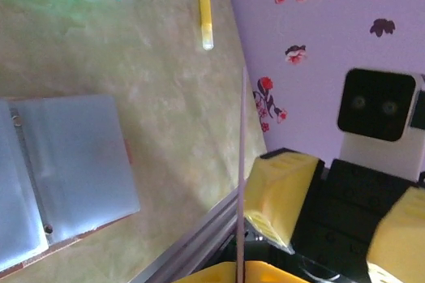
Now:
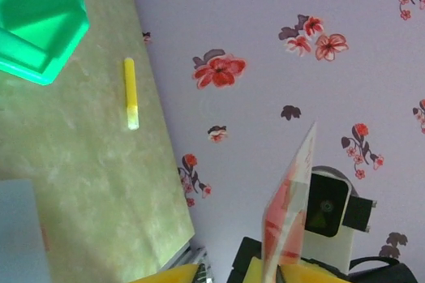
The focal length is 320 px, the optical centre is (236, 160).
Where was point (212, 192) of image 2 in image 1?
[287, 117]
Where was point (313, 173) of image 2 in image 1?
moved
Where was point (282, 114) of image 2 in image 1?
[372, 30]
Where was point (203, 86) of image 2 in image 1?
[281, 0]
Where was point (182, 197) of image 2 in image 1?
[257, 121]
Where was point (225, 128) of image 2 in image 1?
[304, 48]
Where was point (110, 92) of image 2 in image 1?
[184, 9]
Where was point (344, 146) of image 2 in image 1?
out of view
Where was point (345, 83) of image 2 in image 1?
out of view
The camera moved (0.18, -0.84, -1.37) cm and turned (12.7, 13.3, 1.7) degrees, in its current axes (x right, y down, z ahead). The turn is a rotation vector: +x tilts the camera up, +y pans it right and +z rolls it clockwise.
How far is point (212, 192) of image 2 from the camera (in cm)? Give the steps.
Same point in image 1: (287, 117)
Lens distortion: small
Corrected for the turn = (287, 117) rotated by (-12.7, -13.3, -1.7) degrees = (212, 188)
Shift in y = 188 − 192 = -4 px, too small to triangulate
Depth by eye ≈ 70.8 cm
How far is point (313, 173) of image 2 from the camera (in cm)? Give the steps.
Same point in image 1: it moved, so can't triangulate
Depth by eye ≈ 22.7 cm
